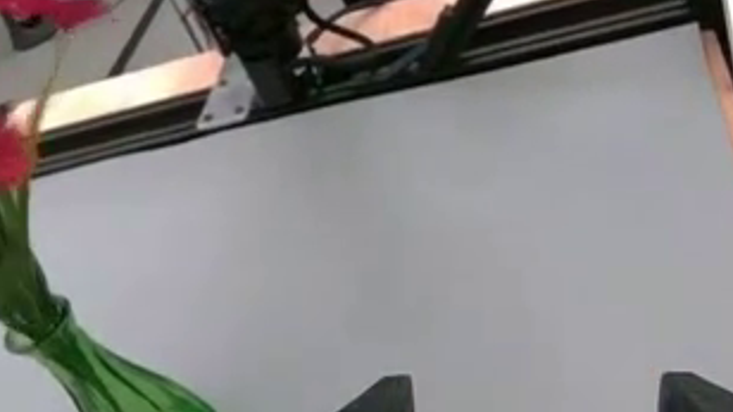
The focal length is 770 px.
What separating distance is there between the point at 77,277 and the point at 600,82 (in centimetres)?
44.7

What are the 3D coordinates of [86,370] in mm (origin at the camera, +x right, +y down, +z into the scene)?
(-150, 90, 431)

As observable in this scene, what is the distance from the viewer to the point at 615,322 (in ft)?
1.396

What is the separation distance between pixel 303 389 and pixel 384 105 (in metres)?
0.284

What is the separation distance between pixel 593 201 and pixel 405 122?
7.75 inches

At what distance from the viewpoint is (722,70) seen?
554 millimetres

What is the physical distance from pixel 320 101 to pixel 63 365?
35.5 cm

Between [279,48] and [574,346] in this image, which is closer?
[574,346]

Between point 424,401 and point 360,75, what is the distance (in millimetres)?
351

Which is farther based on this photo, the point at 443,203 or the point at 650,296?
the point at 443,203

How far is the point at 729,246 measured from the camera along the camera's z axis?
43.3cm

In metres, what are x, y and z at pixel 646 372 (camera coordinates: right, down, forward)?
(0.150, 0.089, 0.395)

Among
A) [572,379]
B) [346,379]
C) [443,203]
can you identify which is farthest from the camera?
[443,203]

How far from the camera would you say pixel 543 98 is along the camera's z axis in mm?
601

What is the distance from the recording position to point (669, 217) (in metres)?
0.465

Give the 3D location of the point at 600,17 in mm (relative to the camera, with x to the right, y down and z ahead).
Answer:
(197, -157, 643)

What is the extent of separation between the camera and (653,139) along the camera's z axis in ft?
1.716

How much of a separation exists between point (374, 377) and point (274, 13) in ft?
1.117

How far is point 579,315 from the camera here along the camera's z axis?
43.8 cm

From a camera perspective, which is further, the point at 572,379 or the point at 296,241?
the point at 296,241

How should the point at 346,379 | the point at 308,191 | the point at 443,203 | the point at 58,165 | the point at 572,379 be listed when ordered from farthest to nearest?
the point at 58,165 → the point at 308,191 → the point at 443,203 → the point at 346,379 → the point at 572,379

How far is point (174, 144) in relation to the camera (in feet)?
2.473

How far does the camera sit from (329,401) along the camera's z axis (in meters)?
0.464
